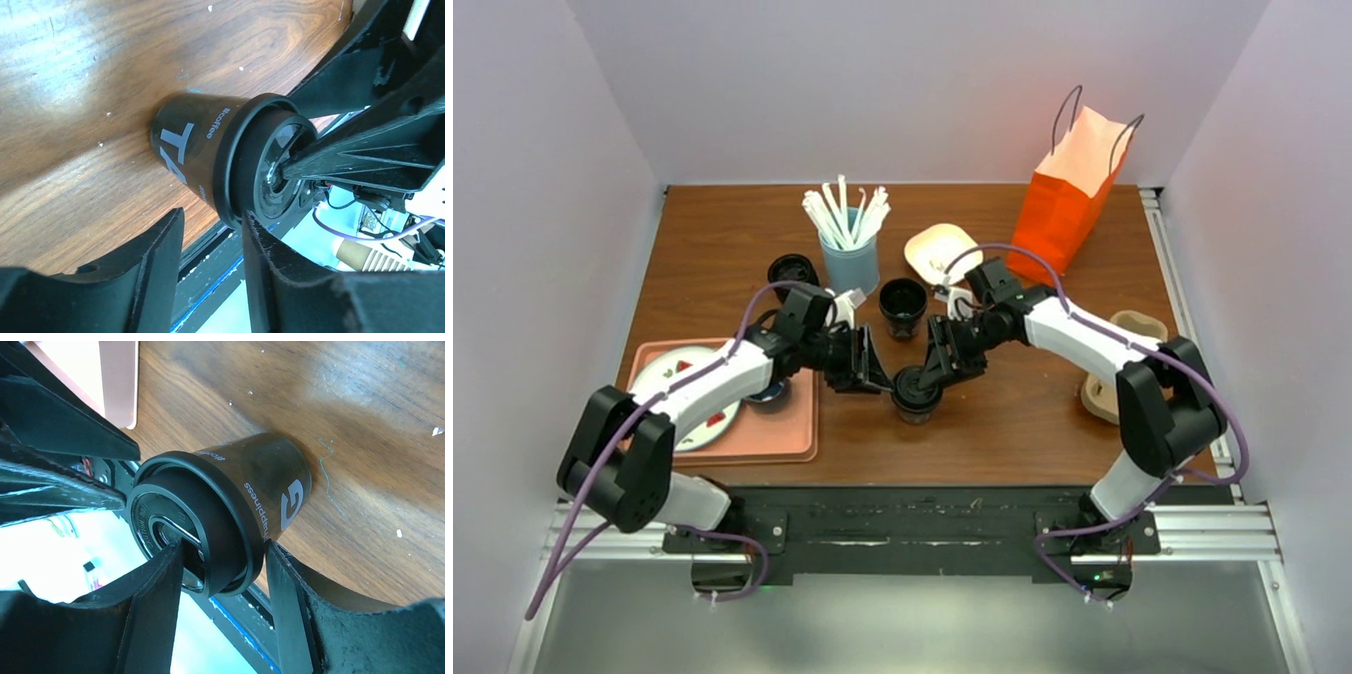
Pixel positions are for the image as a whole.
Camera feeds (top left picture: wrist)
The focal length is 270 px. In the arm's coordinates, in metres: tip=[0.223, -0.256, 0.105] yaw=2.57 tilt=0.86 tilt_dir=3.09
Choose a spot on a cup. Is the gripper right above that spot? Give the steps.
Cup: at (195, 142)
Going straight down, the gripper lands at: (126, 160)
Gap right in the image ≈ 0.015 m
Gap up in the image ≈ 0.029 m
Image right, in the arm's axes = (cos(yaw), sin(yaw)) = (cos(2.57), sin(2.57)) = (-0.841, 0.541)
Image up, in the arm's axes = (-sin(yaw), cos(yaw)) = (-0.541, -0.841)
Move = gap right * image right + gap up * image up = 0.015 * (-0.841, 0.541) + 0.029 * (-0.541, -0.841) = (-0.028, -0.016) m
Target = tip + move = (0.223, -0.256) + (-0.028, -0.016) = (0.195, -0.272) m
Length of the move = sqrt((-0.028)^2 + (-0.016)^2) = 0.032 m
Lined up (within 0.02 m)? 0.032 >= 0.02, so no
